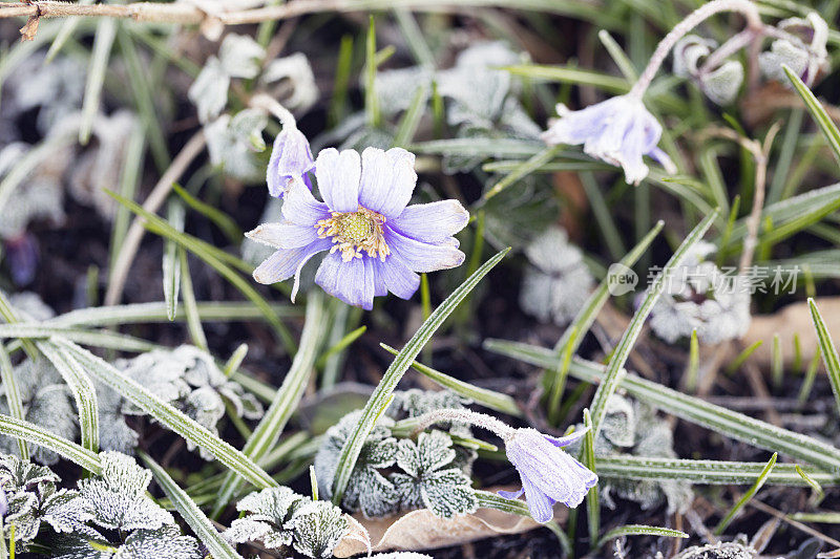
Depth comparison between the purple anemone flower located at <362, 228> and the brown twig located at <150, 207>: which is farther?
The brown twig
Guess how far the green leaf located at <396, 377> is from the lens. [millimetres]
Around 185 mm
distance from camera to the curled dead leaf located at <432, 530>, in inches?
Around 7.5 in
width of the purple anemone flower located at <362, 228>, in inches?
Around 1.4 in
